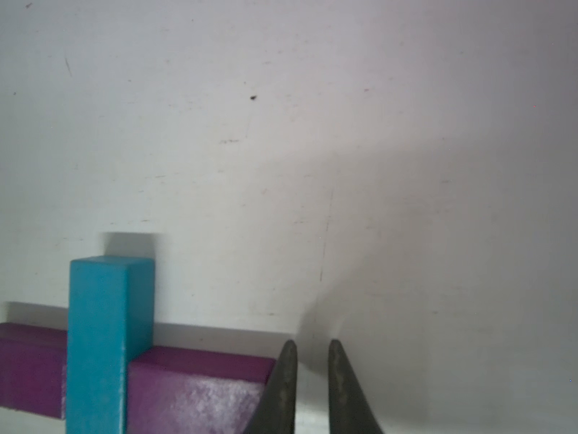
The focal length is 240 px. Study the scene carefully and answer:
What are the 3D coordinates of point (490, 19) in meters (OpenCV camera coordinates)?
(0.076, -0.069, 0.085)

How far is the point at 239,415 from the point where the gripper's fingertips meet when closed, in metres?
0.033

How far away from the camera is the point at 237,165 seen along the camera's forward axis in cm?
10.7

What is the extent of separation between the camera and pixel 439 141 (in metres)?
0.089

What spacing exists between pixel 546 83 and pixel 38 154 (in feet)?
0.745

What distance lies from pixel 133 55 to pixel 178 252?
90 millimetres

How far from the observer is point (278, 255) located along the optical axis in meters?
0.104

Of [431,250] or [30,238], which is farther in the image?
[30,238]

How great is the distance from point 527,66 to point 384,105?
5.2 centimetres

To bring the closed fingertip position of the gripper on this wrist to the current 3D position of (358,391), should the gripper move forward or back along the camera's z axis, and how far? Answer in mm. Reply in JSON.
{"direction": "back", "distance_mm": 25}

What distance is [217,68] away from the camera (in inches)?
4.36

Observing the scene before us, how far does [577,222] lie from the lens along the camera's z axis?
0.078 meters

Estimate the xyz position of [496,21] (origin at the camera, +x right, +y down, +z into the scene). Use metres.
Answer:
(0.078, -0.068, 0.085)

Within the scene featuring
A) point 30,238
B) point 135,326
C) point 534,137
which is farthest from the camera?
point 30,238

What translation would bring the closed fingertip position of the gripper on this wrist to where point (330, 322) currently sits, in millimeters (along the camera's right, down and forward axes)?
(9, -10, 5)

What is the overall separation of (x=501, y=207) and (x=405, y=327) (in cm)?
5.5

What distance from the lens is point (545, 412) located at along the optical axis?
0.080m

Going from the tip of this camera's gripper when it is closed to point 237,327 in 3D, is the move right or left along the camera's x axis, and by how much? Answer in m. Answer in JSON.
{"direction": "left", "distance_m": 0.030}

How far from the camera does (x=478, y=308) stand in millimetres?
86

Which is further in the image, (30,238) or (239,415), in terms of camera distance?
(30,238)

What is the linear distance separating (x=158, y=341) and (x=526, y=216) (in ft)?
0.524

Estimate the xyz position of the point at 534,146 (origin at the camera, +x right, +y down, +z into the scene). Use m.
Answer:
(0.089, -0.024, 0.081)

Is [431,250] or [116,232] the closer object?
[431,250]

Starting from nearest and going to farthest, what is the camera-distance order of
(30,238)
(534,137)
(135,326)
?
(534,137) < (135,326) < (30,238)

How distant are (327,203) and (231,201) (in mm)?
42

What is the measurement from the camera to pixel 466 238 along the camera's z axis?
0.087 metres

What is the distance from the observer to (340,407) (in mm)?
63
